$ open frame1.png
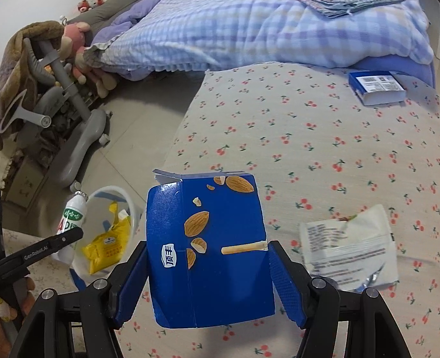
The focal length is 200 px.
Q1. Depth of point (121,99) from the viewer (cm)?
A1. 124.6 cm

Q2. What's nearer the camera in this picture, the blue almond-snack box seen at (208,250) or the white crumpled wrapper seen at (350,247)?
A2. The blue almond-snack box

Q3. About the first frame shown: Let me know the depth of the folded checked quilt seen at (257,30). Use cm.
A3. 34.7 cm

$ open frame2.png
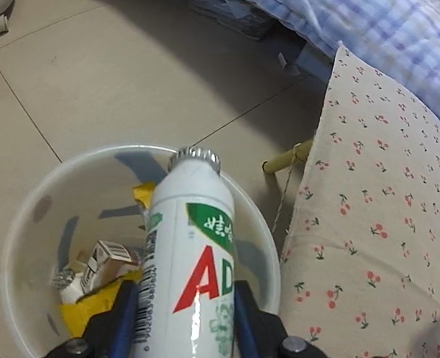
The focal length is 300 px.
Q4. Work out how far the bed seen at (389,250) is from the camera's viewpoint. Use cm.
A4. 22.2 cm

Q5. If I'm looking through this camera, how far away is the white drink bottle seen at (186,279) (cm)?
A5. 9.2 cm

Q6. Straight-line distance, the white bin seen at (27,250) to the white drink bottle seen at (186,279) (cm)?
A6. 13.5 cm

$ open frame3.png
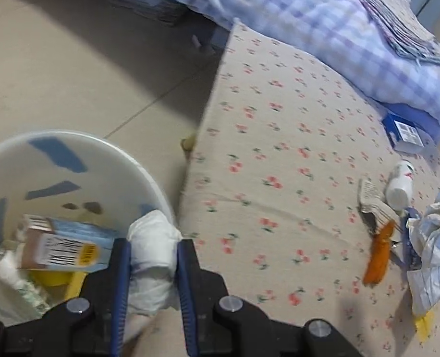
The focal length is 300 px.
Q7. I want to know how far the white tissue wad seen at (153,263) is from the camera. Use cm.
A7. 10.8 cm

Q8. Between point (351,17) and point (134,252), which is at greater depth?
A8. Point (351,17)

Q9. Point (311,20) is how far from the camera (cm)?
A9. 45.8 cm

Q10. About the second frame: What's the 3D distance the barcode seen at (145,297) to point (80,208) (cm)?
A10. 16.5 cm

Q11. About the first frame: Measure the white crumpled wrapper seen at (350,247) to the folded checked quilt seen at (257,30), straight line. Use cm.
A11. 44.0 cm

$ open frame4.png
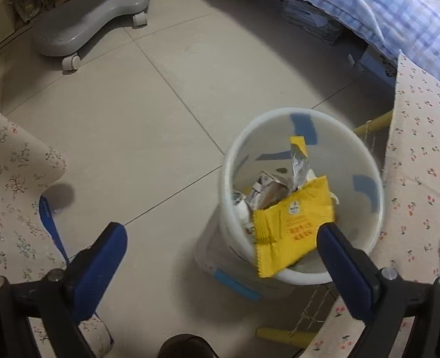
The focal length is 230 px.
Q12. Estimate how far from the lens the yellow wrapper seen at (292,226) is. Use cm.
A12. 20.2 cm

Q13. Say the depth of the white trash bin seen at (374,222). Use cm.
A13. 21.0 cm

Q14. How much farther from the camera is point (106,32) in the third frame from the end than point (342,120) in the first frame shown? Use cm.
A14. 48.4 cm

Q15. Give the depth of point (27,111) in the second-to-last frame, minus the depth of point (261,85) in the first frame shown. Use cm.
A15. 21.8 cm

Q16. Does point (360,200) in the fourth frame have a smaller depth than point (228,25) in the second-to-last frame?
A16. Yes

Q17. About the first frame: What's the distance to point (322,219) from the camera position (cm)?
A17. 18.3 cm

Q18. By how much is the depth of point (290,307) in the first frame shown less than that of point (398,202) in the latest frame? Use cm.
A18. 13.7 cm

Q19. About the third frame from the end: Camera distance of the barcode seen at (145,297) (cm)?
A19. 9.1 cm

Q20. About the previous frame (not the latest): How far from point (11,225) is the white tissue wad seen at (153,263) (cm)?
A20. 26.3 cm

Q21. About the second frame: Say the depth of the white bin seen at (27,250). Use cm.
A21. 16.1 cm

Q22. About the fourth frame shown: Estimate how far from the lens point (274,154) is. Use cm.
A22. 32.4 cm

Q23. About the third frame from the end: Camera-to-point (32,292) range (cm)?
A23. 16.4 cm

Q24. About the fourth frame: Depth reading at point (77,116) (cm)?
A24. 56.9 cm

